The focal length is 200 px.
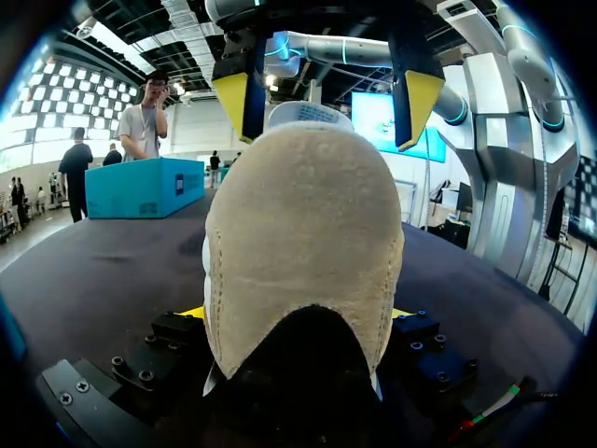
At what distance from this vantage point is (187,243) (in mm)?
265

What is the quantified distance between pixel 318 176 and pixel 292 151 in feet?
0.04

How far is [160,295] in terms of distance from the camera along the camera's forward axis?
142 millimetres

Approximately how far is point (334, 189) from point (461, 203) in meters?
2.81

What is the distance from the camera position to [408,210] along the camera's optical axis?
306.6 cm

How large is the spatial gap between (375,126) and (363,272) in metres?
2.07

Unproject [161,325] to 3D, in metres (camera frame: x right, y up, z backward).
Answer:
(-0.059, -0.042, -0.063)

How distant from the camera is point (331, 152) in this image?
0.07 metres

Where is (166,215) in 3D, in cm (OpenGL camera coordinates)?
(-30.3, 3.1, -38.7)

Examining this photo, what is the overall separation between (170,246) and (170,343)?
229mm

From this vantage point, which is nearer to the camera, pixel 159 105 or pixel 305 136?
pixel 305 136

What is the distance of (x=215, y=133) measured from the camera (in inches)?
219.00

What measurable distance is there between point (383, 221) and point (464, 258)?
0.36 m

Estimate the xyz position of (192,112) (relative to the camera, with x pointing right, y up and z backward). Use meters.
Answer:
(-3.506, 3.903, -5.125)

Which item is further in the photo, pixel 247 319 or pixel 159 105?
pixel 159 105

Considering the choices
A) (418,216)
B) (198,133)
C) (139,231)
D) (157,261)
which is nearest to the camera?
(157,261)

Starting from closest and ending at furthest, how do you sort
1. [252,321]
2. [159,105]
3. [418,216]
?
[252,321] < [159,105] < [418,216]

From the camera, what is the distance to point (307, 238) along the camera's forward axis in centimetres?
6.6

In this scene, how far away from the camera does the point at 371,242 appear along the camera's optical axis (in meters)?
0.07

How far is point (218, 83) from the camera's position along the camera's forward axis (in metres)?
0.08

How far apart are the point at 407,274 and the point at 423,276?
0.03m

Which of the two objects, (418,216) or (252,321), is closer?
(252,321)

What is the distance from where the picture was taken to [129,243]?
23.2cm
